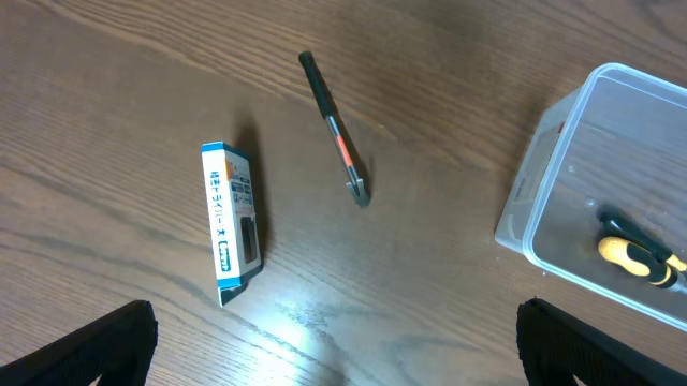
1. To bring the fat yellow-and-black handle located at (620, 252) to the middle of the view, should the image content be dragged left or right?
Left.
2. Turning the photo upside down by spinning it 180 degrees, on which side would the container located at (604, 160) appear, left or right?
Left.
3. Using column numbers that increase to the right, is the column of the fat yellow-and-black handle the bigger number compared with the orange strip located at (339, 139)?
Yes.
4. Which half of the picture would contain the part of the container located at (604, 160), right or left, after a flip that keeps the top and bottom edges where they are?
Left.
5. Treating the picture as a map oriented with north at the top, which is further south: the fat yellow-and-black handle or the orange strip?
The fat yellow-and-black handle.
